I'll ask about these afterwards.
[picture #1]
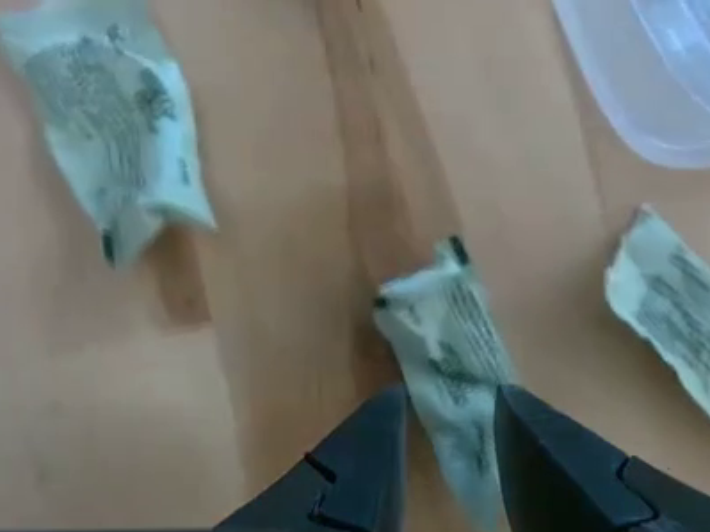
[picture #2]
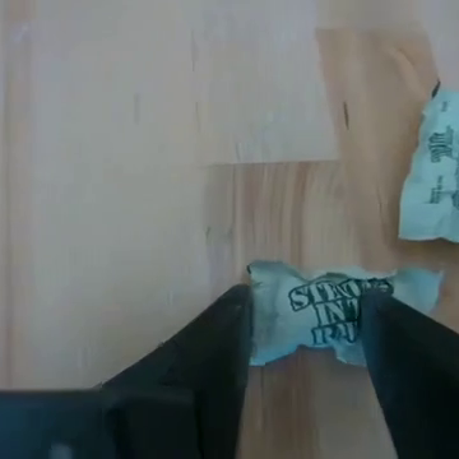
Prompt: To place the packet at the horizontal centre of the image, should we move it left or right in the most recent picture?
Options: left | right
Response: left

